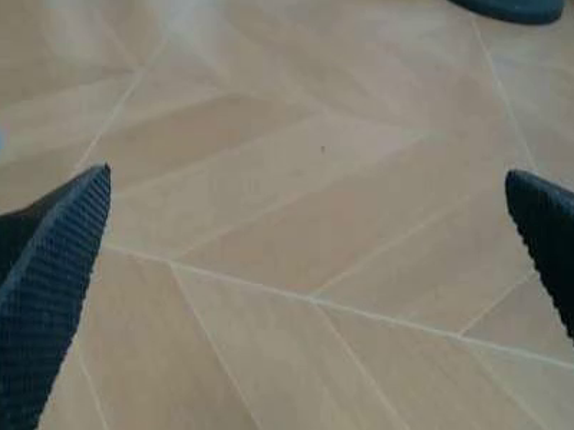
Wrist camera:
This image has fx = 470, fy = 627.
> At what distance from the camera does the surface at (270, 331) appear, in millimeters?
Around 611 mm
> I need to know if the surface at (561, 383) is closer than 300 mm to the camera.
No
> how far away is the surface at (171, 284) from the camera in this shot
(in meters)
Around 0.634 m
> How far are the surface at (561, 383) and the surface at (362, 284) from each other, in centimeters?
Around 26.6 cm
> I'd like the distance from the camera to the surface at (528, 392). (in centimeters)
Around 61.3 cm
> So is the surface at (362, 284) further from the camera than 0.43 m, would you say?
Yes
